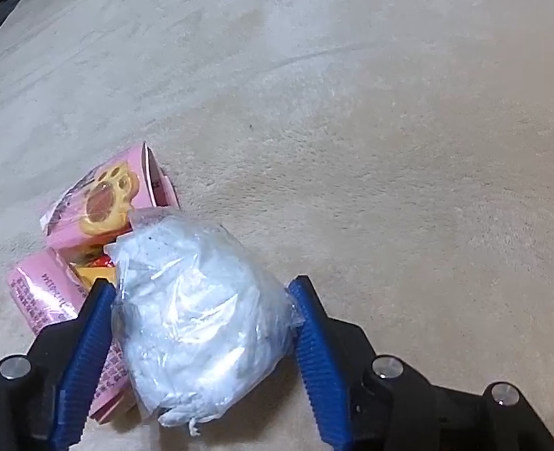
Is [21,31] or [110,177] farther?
[21,31]

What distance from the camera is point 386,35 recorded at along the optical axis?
0.200 meters

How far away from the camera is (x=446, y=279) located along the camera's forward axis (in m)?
0.132

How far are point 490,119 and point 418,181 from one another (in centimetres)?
4.5

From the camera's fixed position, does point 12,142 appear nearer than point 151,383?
No

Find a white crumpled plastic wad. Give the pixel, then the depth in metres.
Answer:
[199, 319], 0.106 metres

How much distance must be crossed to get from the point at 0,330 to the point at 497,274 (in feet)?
0.796

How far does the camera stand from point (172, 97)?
0.774 ft

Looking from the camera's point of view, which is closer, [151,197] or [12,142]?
[151,197]

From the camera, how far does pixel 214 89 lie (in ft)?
0.730

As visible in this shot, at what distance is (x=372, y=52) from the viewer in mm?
196

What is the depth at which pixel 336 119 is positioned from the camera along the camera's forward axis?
0.587ft

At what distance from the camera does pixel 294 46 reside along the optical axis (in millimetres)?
219

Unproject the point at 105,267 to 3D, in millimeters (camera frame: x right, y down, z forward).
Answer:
(-74, 19, 170)

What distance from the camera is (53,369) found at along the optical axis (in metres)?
0.075

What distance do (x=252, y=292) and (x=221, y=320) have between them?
0.035 feet

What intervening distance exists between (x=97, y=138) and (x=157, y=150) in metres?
0.064

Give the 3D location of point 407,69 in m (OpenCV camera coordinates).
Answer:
(0.064, -0.071, 0.182)
